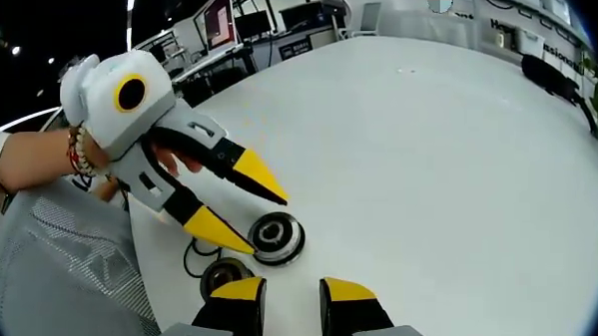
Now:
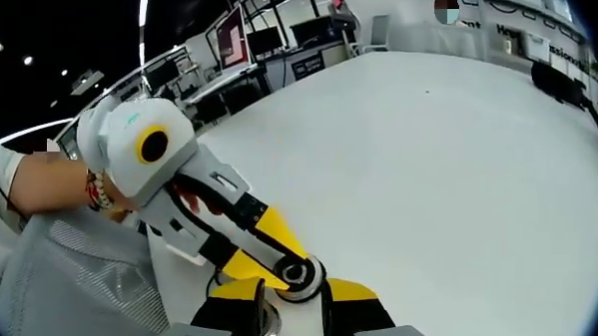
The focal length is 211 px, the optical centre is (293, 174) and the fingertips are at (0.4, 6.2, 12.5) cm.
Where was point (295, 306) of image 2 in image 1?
[272, 270]
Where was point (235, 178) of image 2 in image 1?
[212, 126]
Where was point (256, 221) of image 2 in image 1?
[233, 163]
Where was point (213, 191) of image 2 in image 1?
[189, 139]
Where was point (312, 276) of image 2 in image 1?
[290, 235]
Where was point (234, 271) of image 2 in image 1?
[205, 228]
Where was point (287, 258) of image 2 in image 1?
[264, 218]
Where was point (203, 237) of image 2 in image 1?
[170, 191]
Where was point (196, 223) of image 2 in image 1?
[170, 183]
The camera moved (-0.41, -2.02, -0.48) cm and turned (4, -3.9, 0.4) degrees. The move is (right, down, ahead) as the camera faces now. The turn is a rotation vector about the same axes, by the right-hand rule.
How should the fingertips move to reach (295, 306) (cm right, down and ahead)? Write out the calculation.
Same point in image 1: (272, 270)
Lens distortion: too large to triangulate
Estimated depth ≈ 14.8 cm
Right of the camera ≈ 0.1 cm
Down from the camera ≈ 10.8 cm
From the fingertips = (right, down, depth) − fingertips = (0.1, 10.8, 14.8) − (0.4, 6.2, 12.5) = (-0.3, 4.6, 2.3) cm
Is that point where the fingertips would close? no
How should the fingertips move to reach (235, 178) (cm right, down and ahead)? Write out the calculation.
Same point in image 1: (212, 126)
Lens distortion: too large to triangulate
Estimated depth ≈ 16.9 cm
Right of the camera ≈ -4.8 cm
Down from the camera ≈ 0.4 cm
From the fingertips = (right, down, depth) − fingertips = (-4.8, 0.4, 16.9) − (0.4, 6.2, 12.5) = (-5.2, -5.8, 4.4) cm
Is that point where the fingertips would close? no
